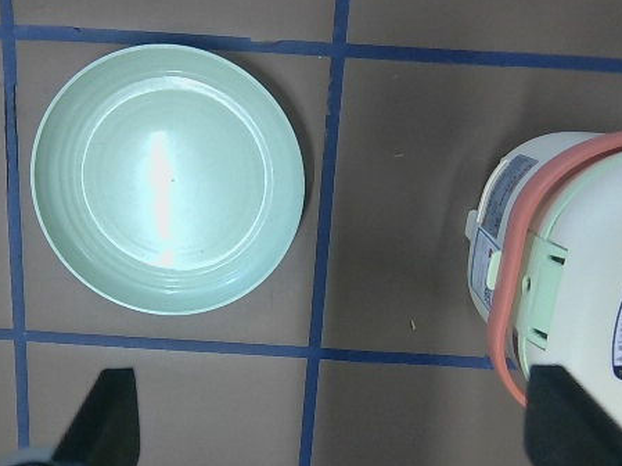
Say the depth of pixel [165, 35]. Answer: ~46.8 cm
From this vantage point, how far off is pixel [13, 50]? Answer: ~46.7 cm
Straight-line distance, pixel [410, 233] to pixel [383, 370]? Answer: ~11.4 cm
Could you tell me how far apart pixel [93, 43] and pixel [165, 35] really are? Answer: ~5.4 cm
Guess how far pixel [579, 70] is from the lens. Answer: ~48.2 cm
